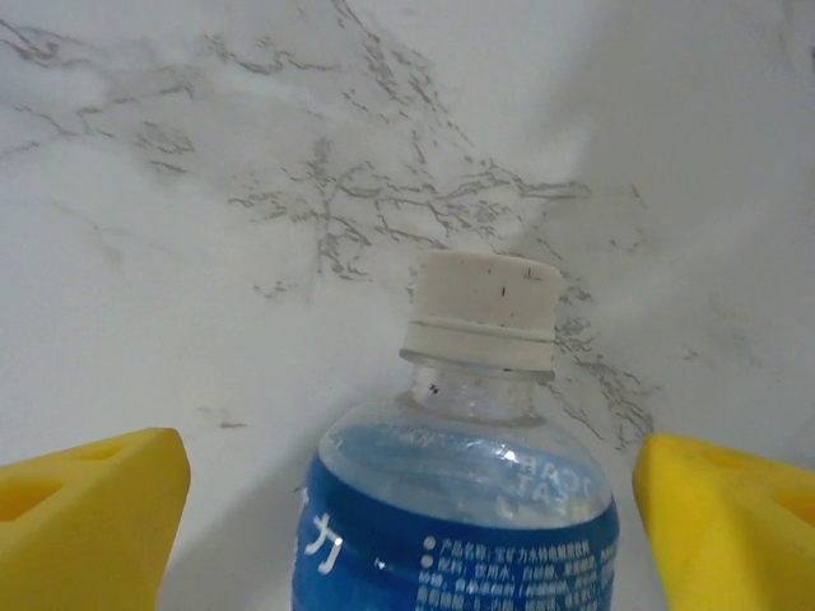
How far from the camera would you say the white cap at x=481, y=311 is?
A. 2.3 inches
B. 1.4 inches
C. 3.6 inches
C
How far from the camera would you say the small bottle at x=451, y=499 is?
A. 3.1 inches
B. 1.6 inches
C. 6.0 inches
A
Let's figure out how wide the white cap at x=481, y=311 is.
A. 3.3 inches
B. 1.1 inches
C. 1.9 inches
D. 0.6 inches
B
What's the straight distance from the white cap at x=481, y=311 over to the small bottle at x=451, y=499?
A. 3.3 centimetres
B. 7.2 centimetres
A
